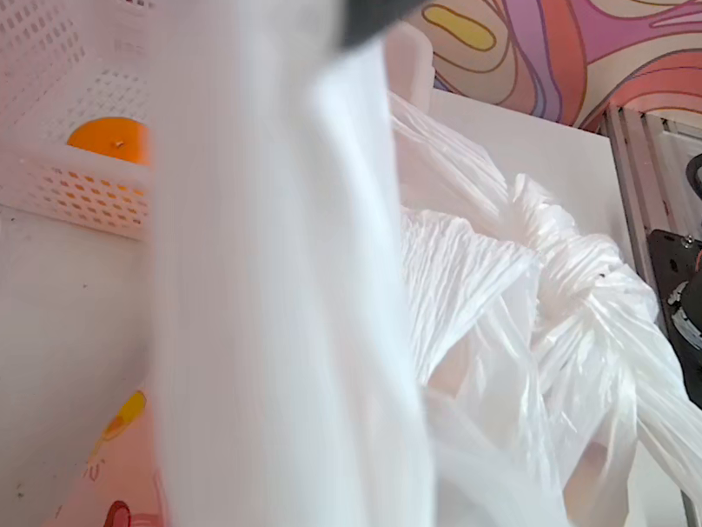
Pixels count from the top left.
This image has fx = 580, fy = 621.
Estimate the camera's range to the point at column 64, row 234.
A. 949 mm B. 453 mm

B

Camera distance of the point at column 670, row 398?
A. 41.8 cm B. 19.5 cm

B

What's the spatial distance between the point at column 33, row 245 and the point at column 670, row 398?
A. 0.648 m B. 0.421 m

B

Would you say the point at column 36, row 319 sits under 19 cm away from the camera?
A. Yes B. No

B

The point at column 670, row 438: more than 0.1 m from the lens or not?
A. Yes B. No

A

